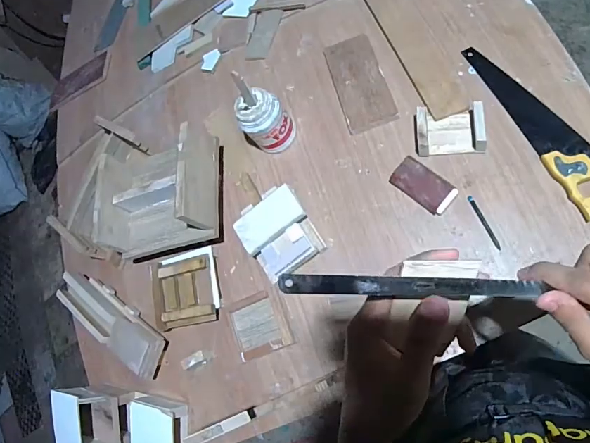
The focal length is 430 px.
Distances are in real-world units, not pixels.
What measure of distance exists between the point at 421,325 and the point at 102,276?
86.6 centimetres

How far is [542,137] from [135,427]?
0.913 m

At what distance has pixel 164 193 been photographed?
2.634 feet

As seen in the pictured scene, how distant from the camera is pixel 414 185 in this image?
0.701m

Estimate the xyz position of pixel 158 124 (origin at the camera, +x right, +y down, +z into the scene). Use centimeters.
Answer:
(-33.9, -22.9, 98.9)

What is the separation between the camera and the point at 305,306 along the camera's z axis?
29.07 inches

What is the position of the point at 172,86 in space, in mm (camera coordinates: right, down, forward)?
(-317, -323, 996)

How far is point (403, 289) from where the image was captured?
0.247 m

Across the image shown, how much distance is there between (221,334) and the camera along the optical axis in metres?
0.769

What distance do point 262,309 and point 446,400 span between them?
382mm

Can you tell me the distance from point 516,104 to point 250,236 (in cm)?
52.7

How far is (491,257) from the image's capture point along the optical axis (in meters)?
0.651

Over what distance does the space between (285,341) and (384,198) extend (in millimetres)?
296

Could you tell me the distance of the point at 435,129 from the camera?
2.412ft

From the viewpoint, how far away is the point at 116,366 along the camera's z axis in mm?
792

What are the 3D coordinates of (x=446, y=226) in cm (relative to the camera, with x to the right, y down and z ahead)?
(25.2, 0.7, 69.2)

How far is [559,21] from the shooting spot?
1448mm
